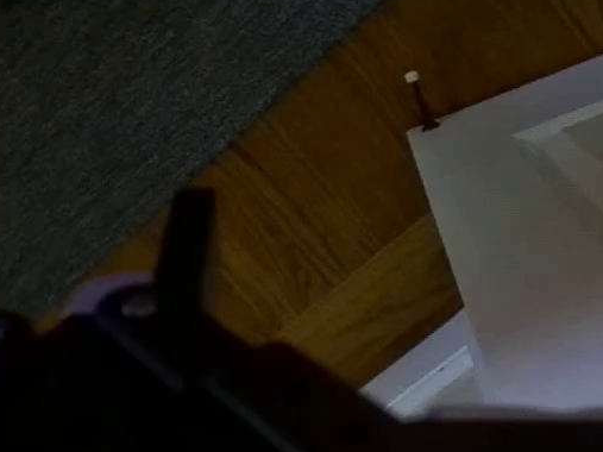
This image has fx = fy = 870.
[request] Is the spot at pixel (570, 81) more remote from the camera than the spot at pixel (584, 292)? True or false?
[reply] True
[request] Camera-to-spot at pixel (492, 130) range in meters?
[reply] 1.1 metres from the camera.
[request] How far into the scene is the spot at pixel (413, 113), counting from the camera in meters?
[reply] Approximately 1.3 metres.
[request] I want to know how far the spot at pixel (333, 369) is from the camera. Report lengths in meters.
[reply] The depth is 1.4 metres.
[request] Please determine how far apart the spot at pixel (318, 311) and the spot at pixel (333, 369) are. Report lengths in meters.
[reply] Around 0.1 metres.
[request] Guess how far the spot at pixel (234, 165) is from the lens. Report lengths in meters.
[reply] The depth is 1.3 metres.
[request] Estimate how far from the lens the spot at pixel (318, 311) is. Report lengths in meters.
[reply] Close to 1.4 metres.
